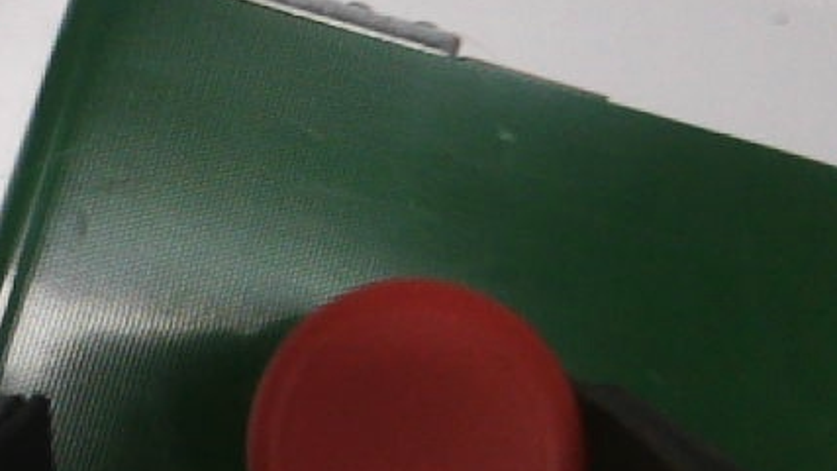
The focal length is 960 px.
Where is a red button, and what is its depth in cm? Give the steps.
Pixel: (416, 436)
Edge pixels: (247, 458), (583, 458)
Apparent size = 583 - 247 = 336 px
Actual size ≈ 3.7 cm
Depth = focal length · actual size / apparent size = 960 · 3.7 / 336 = 10.6 cm
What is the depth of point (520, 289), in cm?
19.0
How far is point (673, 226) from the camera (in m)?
0.194
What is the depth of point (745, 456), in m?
0.190
